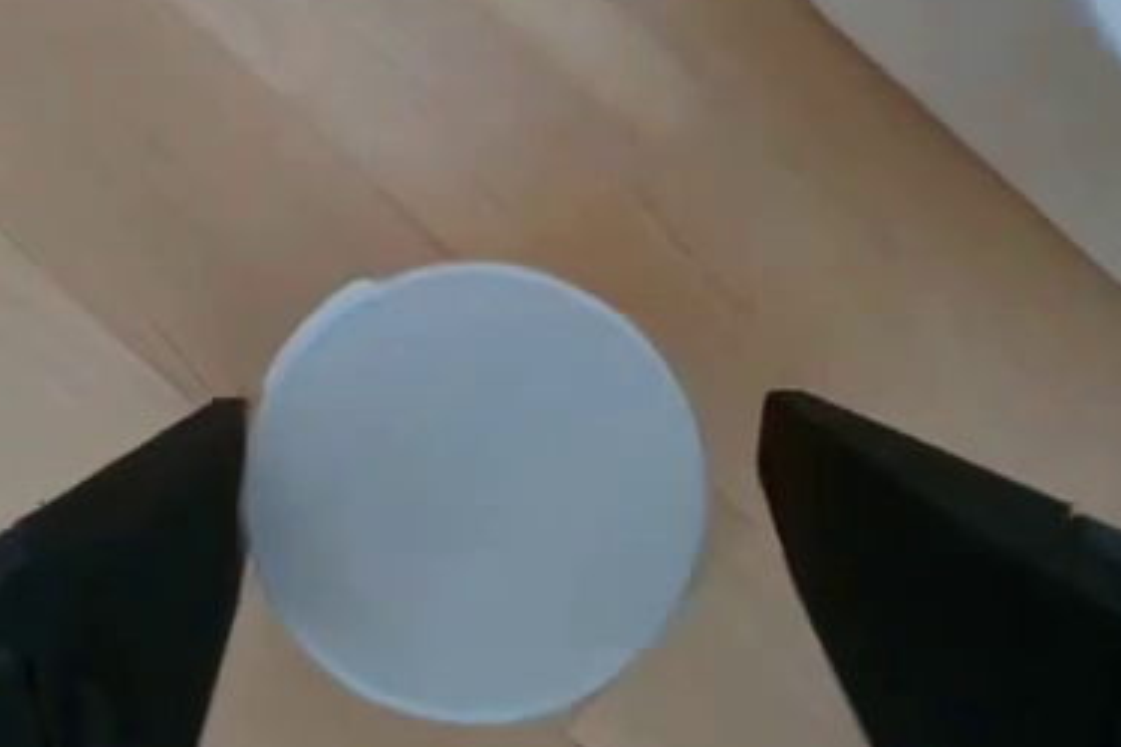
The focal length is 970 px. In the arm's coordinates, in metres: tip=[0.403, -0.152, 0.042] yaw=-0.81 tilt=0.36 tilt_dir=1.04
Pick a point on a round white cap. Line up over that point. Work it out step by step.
Round white cap: at (476, 491)
Spot straight below the gripper: (511, 439)
Offset right in the image ≈ -0.003 m
Offset up in the image ≈ -0.001 m
Image right, in the arm's axes = (cos(yaw), sin(yaw)) = (cos(-0.81), sin(-0.81)) = (0.689, -0.724)
Image up, in the arm's axes = (-sin(yaw), cos(yaw)) = (0.724, 0.689)
Move = offset right * image right + offset up * image up = -0.003 * (0.689, -0.724) + (-0.001) * (0.724, 0.689) = (-0.003, 0.001) m
Goal = tip + move = (0.403, -0.152) + (-0.003, 0.001) = (0.400, -0.151) m
Distance to move = sqrt((-0.003)^2 + 0.001^2) = 0.003 m
Lined up before moving (within 0.02 m)? 0.003 < 0.02, so yes
